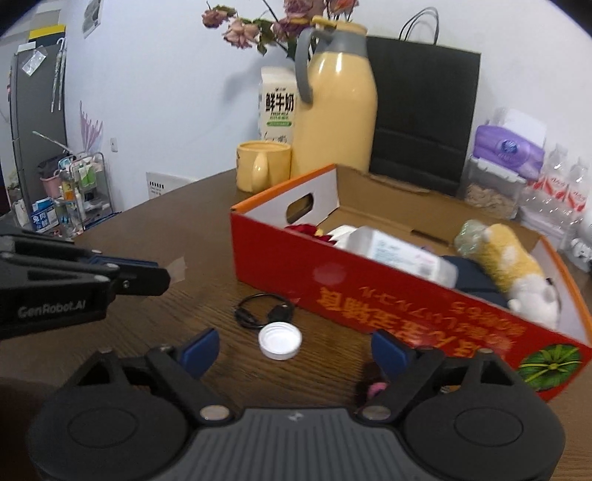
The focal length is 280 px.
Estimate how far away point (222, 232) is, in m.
0.33
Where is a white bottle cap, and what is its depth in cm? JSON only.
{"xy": [280, 339], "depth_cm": 18.9}
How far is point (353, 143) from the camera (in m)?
0.40
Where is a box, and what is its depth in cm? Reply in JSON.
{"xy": [358, 293], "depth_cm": 18.8}
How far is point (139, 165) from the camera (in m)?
1.11
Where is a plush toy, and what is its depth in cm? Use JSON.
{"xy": [494, 246], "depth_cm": 22.0}
